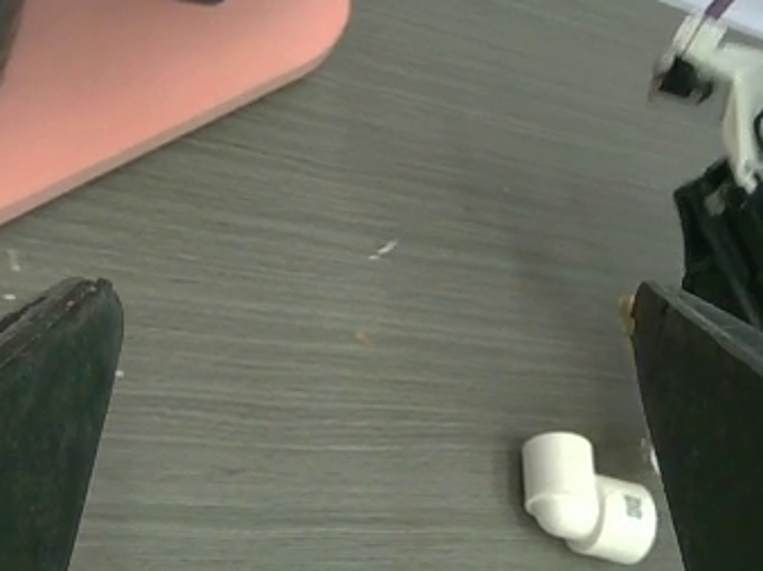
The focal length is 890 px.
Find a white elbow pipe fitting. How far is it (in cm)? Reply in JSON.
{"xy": [602, 513], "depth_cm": 40.3}
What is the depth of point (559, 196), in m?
0.57
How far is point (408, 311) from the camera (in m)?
0.46
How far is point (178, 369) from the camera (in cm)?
38.3
